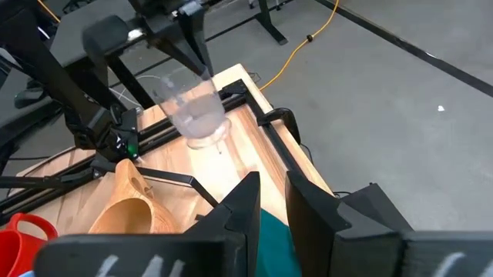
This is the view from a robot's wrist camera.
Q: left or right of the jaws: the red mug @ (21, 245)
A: Compared with the jaws, the red mug @ (21, 245) is off to the left.
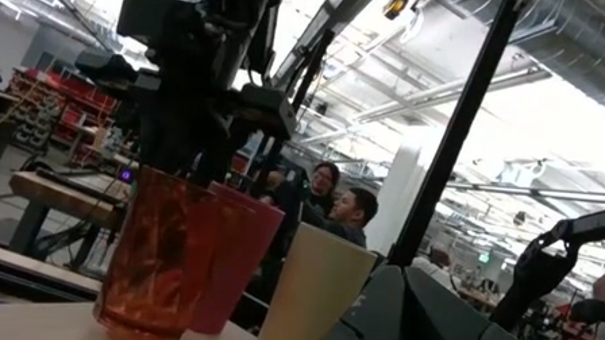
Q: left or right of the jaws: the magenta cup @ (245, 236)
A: Compared with the jaws, the magenta cup @ (245, 236) is off to the left.
